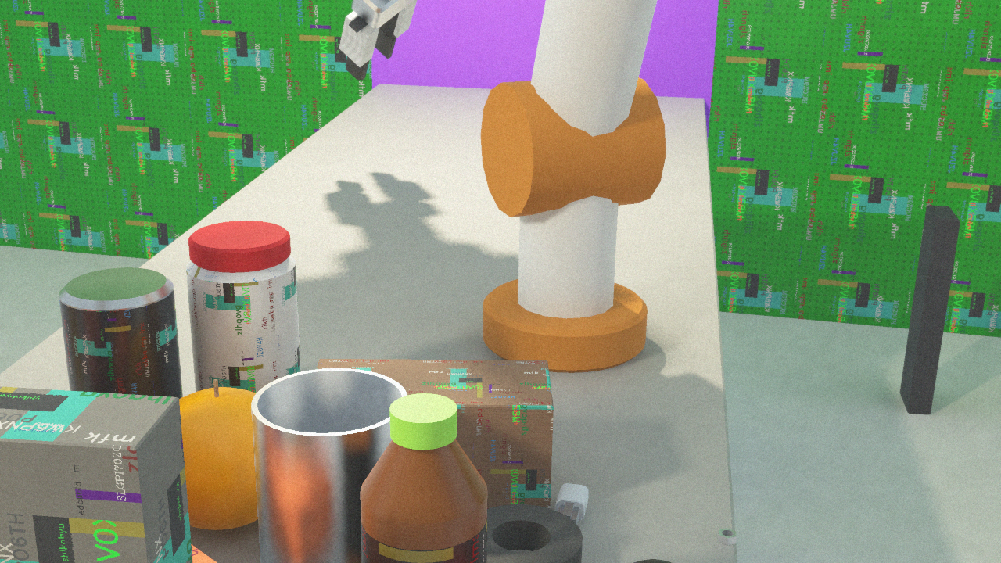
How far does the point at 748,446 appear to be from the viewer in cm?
245.7

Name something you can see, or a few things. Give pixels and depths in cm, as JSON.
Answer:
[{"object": "bottle", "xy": [424, 491], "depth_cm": 52.3}, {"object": "mug", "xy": [317, 465], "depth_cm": 58.3}]

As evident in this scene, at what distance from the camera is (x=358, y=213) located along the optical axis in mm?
1282

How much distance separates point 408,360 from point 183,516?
11.35 inches

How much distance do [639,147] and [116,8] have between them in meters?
2.72

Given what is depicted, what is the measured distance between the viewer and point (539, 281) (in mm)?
909

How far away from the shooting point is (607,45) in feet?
2.67

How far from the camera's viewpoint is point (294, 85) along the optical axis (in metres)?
3.21

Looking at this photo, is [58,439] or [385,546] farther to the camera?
[385,546]

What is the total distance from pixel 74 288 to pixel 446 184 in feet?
2.37

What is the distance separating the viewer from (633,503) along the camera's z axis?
724 mm

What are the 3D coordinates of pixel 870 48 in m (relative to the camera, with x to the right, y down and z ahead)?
(0.888, -0.560, 2.867)

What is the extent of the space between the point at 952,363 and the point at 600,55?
2320mm

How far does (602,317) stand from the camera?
0.92m

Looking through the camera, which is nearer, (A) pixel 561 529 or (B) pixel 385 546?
(B) pixel 385 546

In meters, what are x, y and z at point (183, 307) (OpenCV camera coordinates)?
(-0.269, 0.022, 1.014)

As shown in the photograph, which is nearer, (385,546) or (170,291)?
(385,546)

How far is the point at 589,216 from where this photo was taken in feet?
2.91
